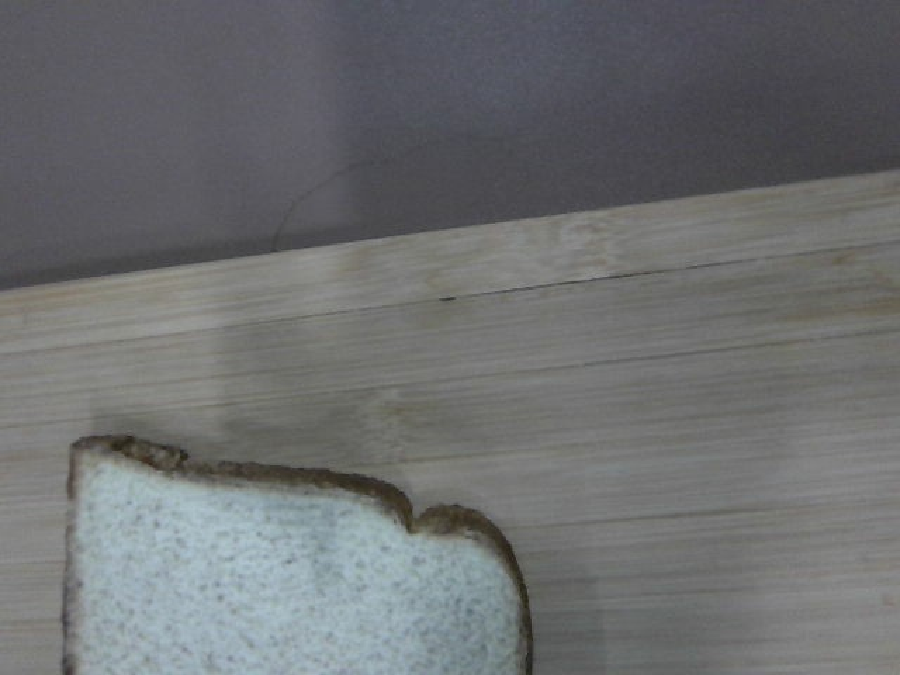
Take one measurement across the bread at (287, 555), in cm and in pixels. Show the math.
Actual size ~ 12.9 cm
Edge pixels: (68, 555), (512, 555)
Size in pixels = 512 - 68 = 444 px
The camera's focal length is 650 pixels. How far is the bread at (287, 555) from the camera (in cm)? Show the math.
Depth = focal length * actual size / size in pixels = 650 * 12.9 / 444 = 18.9 cm
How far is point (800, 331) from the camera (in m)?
0.17
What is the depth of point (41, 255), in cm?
21.5
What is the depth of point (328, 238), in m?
0.20
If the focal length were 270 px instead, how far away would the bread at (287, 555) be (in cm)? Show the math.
Depth = focal length * actual size / size in pixels = 270 * 12.9 / 444 = 7.8 cm
